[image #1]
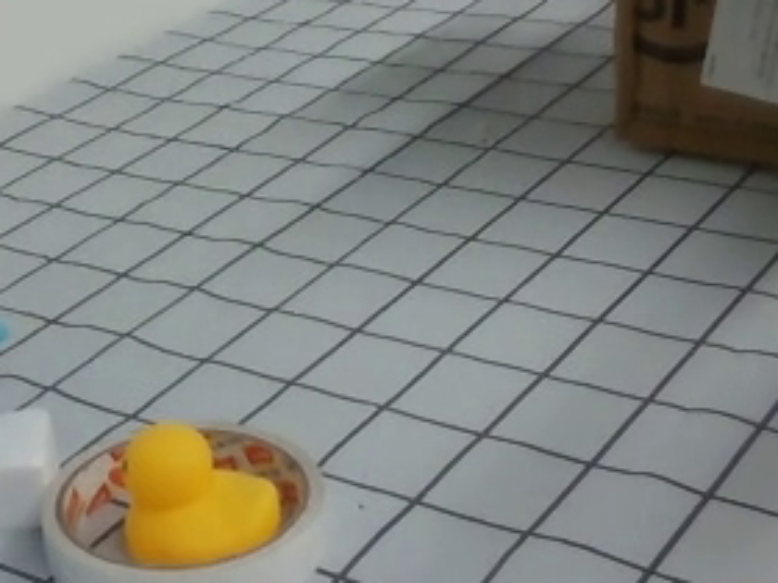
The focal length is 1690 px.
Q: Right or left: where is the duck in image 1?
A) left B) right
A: A
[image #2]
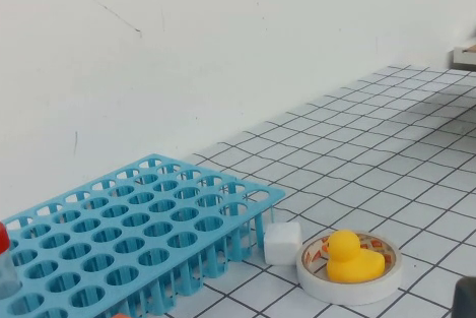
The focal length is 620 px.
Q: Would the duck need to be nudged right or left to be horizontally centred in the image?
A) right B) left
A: B
